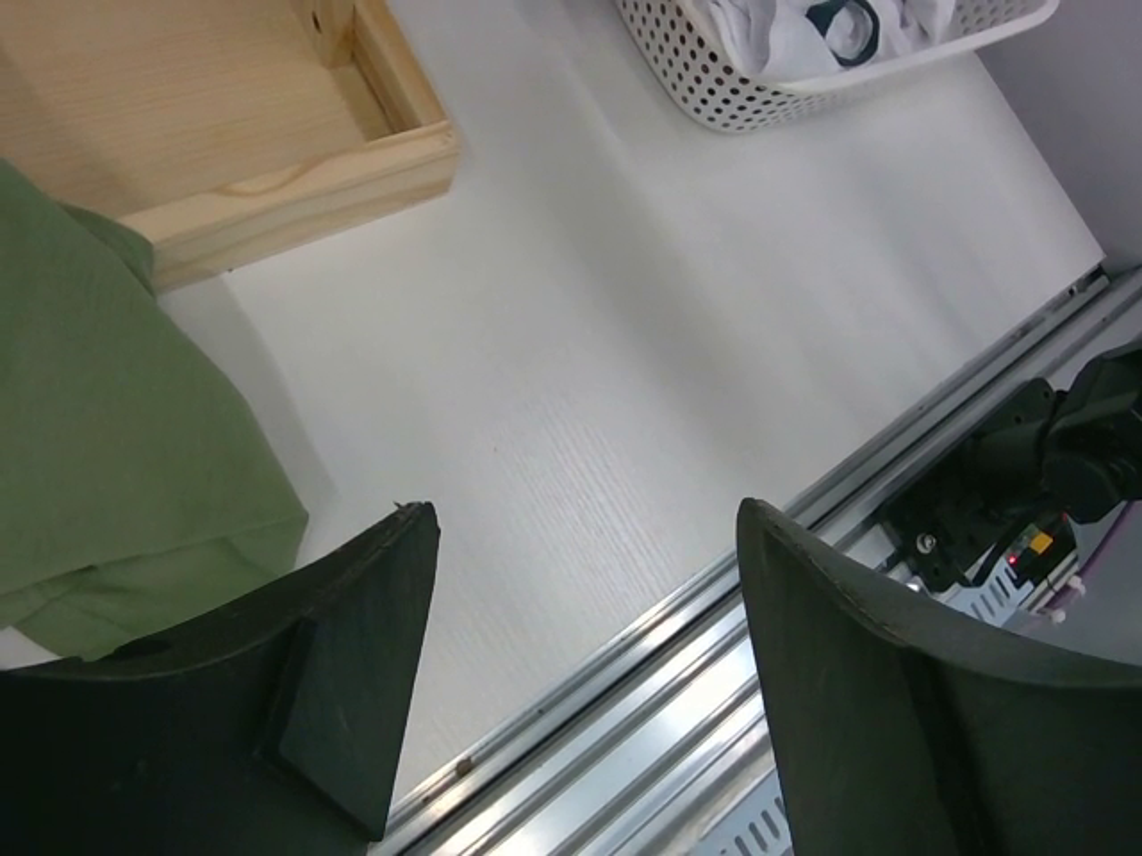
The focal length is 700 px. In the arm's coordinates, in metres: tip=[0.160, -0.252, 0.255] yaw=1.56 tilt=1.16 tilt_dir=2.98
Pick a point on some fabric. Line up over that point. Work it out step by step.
Fabric: pixel (148, 500)
Where the gripper would land: (439, 578)
Offset right in the picture ≈ -0.129 m
Offset up in the picture ≈ 0.026 m
Picture right, in the arm's axes = (cos(yaw), sin(yaw)) = (cos(1.56), sin(1.56)) = (0.011, 1.000)
Picture up, in the arm's axes = (-sin(yaw), cos(yaw)) = (-1.000, 0.011)
Move = offset right · picture right + offset up · picture up = -0.129 · (0.011, 1.000) + 0.026 · (-1.000, 0.011) = (-0.027, -0.129) m
Goal = tip + move = (0.160, -0.252) + (-0.027, -0.129) = (0.133, -0.381) m
Length of the move = √((-0.027)² + (-0.129)²) = 0.132 m
Lined up to begin with (within 0.02 m)? 0.132 ≥ 0.02, so no
